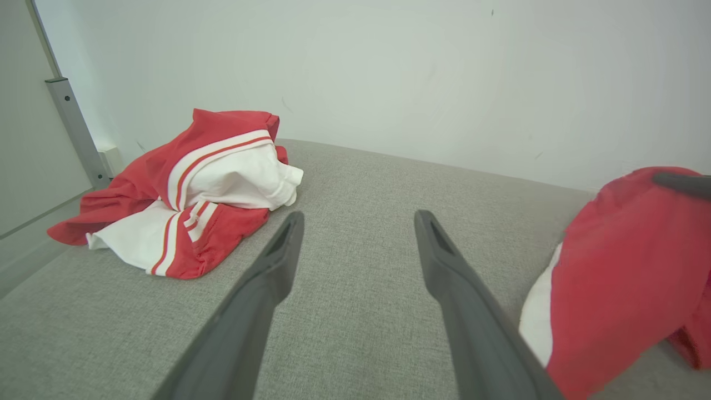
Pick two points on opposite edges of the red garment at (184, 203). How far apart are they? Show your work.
True size ≈ 12.3 cm
Edges: (146, 153), (225, 256)
Size in pixels = sqrt((225 - 146)^2 + (256 - 153)^2) = 130 px
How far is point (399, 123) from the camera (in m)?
0.599
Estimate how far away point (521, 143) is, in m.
0.569
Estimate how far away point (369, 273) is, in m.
0.235
